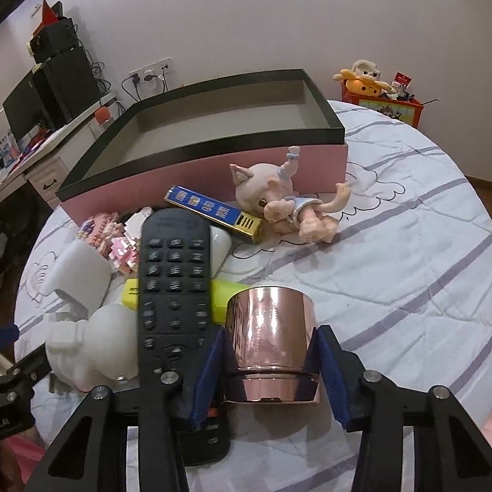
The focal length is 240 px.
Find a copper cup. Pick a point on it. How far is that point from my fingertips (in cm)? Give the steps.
Where the fingertips would meet: pixel (271, 338), depth ≈ 12.9 cm
Copper cup: pixel (272, 348), depth ≈ 9.3 cm
Forward = object depth - fingertip depth = 9.3 - 12.9 = -3.6 cm
Right of the fingertips ≈ 0.0 cm
Down from the fingertips ≈ -0.6 cm
Straight-line distance = √(forward² + right² + down²) = √((-3.6)² + 0.0² + (-0.6)²) = 3.6 cm
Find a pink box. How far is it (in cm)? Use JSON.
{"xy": [210, 173], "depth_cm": 17.6}
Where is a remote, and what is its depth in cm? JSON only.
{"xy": [175, 284], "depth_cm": 12.9}
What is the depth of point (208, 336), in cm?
10.2
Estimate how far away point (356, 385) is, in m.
0.072
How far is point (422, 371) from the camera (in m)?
0.109
